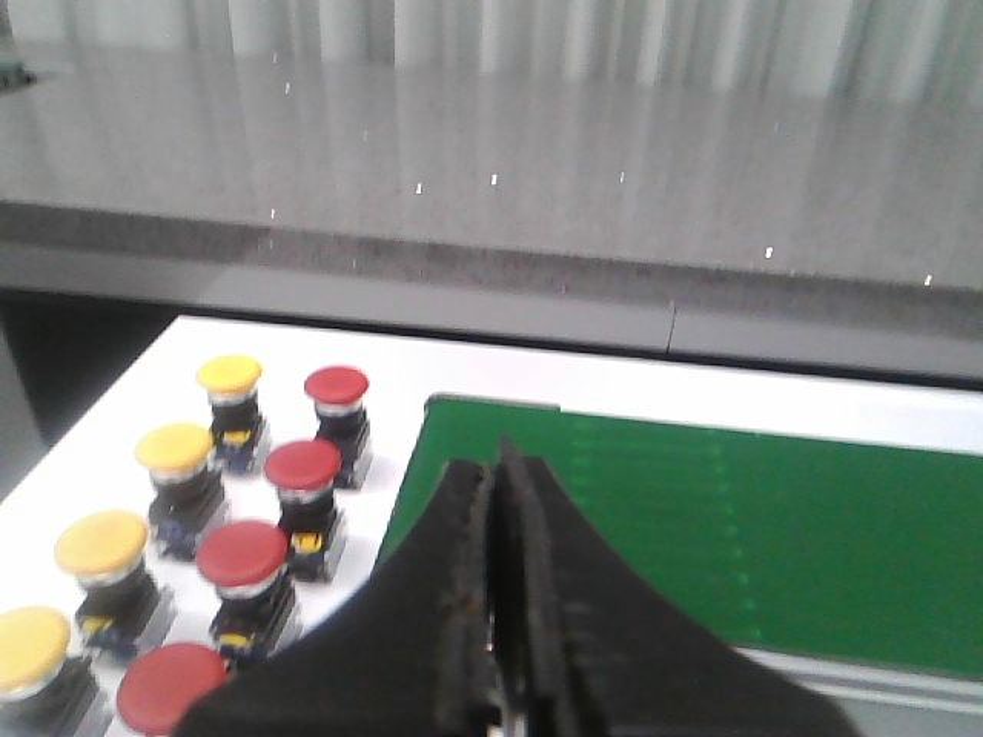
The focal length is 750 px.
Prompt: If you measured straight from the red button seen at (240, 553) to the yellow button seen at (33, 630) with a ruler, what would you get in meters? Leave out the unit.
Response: 0.082

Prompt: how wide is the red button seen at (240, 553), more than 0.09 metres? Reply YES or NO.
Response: NO

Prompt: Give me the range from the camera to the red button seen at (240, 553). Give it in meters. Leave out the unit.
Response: 0.343

